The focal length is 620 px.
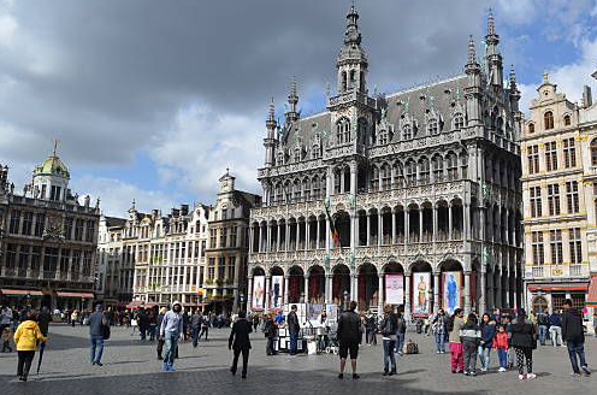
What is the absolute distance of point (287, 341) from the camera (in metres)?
25.9

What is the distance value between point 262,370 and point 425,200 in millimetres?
36532

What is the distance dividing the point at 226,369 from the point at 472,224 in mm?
35775

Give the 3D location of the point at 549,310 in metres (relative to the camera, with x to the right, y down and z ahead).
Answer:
(17.97, 8.05, 44.50)

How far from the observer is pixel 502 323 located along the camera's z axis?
22.2 meters

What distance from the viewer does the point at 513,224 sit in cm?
5486

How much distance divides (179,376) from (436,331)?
13733mm

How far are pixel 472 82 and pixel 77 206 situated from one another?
163 ft

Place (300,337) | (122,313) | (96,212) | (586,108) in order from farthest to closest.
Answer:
1. (96,212)
2. (122,313)
3. (586,108)
4. (300,337)

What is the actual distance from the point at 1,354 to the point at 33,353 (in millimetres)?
9724

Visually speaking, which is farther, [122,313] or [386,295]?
[122,313]

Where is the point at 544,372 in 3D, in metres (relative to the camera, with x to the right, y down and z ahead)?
(7.17, 5.10, 18.16)

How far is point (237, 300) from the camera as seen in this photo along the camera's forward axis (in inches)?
2831

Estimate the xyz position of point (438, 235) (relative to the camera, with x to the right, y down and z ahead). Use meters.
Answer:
(12.03, 3.25, 53.27)

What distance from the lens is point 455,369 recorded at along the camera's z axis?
1812cm

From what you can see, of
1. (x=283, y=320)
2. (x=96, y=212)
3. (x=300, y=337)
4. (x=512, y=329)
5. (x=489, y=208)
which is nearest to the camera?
(x=512, y=329)

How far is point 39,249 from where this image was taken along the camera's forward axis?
241 feet

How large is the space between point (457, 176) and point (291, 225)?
63.2 feet

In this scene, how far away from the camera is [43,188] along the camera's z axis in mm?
77244

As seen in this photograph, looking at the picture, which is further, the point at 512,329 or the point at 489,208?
the point at 489,208

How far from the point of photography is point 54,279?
73722 millimetres

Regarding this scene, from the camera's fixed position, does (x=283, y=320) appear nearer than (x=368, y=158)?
Yes

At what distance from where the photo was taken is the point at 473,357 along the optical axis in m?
17.6
